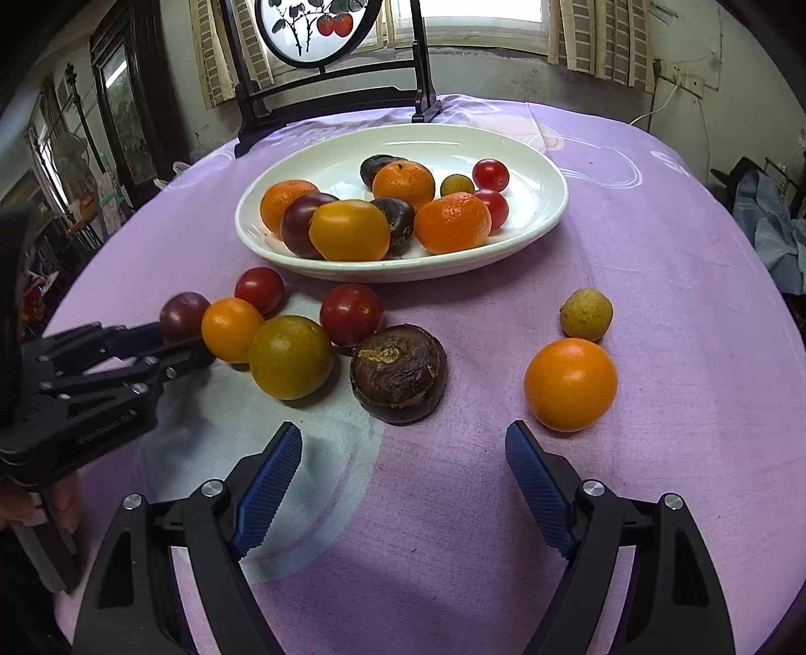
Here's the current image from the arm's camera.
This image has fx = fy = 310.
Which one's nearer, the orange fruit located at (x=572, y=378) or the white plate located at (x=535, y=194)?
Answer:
orange fruit
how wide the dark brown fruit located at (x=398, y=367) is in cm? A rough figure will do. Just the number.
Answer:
4
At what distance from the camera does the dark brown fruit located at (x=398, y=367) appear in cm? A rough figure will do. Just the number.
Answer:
12
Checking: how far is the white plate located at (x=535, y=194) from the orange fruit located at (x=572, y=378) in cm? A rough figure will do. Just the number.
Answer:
17
